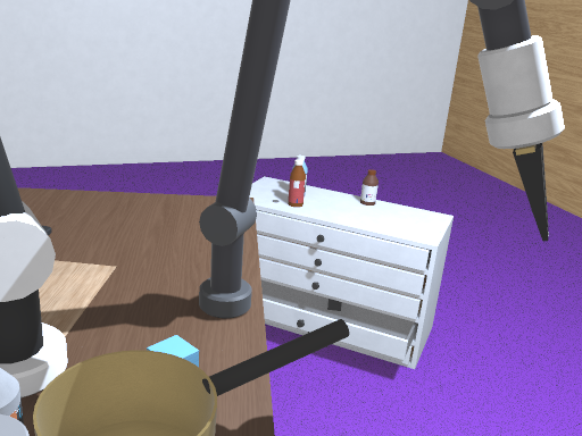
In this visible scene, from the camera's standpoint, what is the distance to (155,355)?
651 millimetres

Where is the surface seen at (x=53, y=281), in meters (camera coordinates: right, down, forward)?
(-0.384, 0.103, 0.968)

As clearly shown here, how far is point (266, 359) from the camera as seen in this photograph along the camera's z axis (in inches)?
25.15

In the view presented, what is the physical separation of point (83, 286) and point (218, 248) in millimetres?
249

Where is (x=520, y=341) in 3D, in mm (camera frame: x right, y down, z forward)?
(894, 482, 2362)

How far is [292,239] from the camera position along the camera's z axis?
214.7cm

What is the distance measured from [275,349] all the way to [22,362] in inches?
12.22

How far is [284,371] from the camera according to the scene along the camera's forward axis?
205.5 cm

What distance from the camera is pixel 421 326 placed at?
2.067 metres

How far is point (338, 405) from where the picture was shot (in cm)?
191.3

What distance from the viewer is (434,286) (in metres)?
2.147

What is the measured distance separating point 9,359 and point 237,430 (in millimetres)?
282

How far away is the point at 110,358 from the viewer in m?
0.642

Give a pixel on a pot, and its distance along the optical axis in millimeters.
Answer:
[143, 424], 676 millimeters
